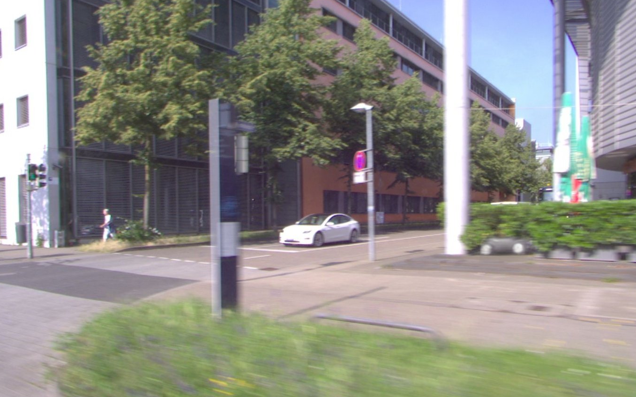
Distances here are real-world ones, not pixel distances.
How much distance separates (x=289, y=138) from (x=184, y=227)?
25.1ft

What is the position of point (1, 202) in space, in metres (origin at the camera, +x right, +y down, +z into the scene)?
(-16.06, 0.25, 24.33)

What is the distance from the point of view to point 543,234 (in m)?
10.1

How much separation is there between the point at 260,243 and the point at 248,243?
22.3 inches

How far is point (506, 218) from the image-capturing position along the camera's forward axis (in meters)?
10.7

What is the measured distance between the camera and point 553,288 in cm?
798

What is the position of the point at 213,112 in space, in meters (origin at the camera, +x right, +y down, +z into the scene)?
(-1.24, -0.99, 5.65)

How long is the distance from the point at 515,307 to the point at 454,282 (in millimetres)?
2621

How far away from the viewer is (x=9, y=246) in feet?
70.1

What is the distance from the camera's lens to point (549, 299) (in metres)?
7.01

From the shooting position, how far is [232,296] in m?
5.76

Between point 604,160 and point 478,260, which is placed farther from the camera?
point 604,160

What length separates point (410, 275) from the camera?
33.7 feet

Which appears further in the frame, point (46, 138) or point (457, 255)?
point (46, 138)

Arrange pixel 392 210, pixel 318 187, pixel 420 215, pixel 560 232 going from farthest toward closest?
pixel 420 215 → pixel 392 210 → pixel 318 187 → pixel 560 232

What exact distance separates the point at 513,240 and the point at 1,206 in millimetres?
24794

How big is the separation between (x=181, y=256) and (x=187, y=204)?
420 inches

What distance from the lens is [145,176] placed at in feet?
80.3

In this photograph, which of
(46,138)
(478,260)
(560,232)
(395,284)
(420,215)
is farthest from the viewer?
(420,215)

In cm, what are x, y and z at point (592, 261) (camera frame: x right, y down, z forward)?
(602, 133, 973)

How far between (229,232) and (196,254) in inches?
457

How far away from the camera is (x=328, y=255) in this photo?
1660cm

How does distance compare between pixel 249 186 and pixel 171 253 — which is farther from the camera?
pixel 249 186
